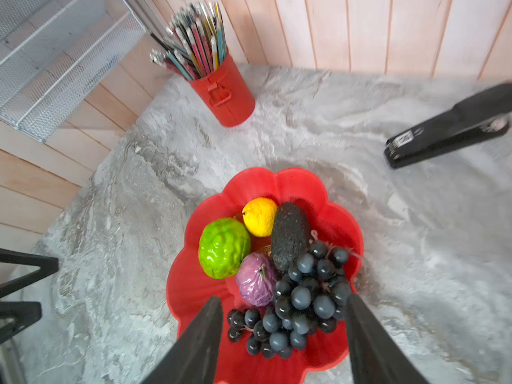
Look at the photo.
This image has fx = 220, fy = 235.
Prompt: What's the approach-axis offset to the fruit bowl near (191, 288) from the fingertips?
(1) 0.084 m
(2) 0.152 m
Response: 2

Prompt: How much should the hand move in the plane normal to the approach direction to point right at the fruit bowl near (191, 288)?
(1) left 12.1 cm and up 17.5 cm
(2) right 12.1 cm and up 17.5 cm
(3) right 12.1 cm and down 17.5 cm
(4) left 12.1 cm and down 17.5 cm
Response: 4

